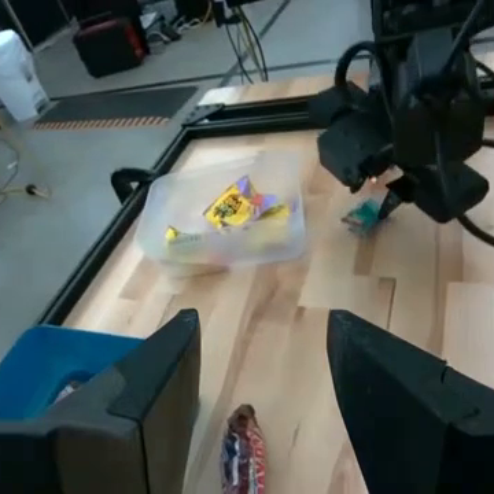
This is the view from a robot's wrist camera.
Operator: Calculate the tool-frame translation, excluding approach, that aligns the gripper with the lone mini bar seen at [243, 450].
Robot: Right 3 millimeters / down 191 millimeters.
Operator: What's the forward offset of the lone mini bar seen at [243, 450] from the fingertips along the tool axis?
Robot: 157 millimeters.
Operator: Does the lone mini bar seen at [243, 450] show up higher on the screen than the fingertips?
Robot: No.
